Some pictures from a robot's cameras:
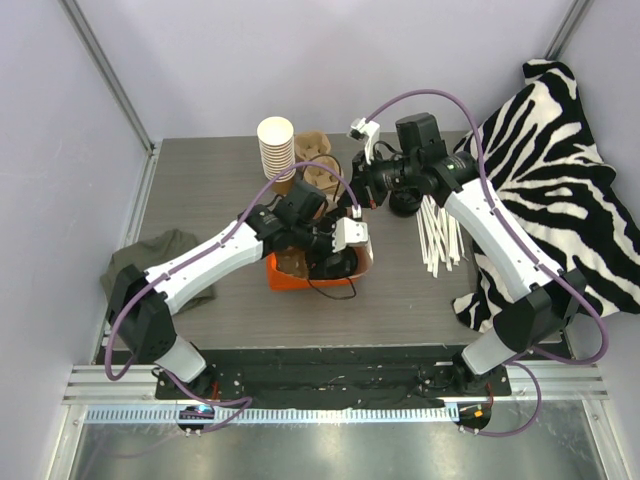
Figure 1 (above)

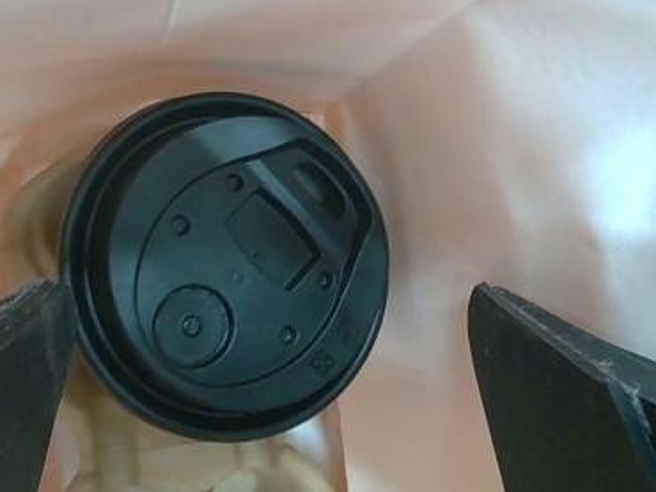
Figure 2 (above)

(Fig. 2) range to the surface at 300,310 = 164 mm
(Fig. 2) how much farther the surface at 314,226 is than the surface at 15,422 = 48 mm
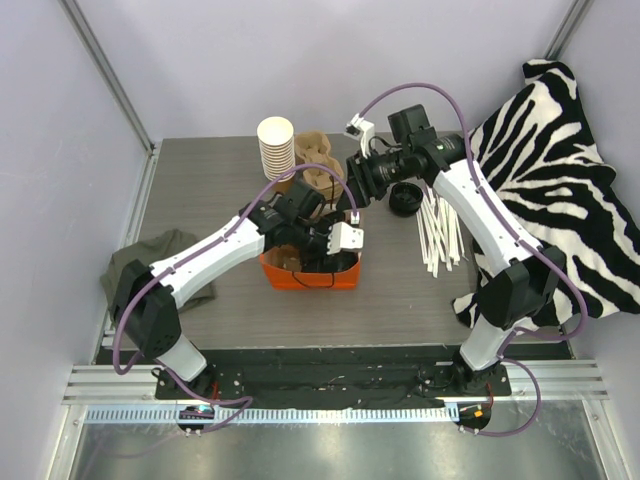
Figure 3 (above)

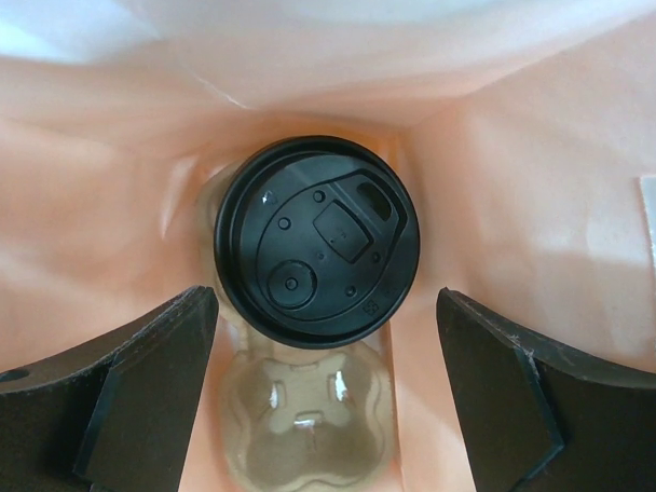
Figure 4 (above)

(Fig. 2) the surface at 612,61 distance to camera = 123 mm
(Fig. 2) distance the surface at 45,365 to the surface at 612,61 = 117 mm
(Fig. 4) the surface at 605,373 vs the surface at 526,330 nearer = the surface at 605,373
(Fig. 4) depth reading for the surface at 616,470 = 60 mm
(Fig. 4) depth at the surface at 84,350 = 90 mm
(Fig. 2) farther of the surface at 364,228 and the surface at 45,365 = the surface at 364,228
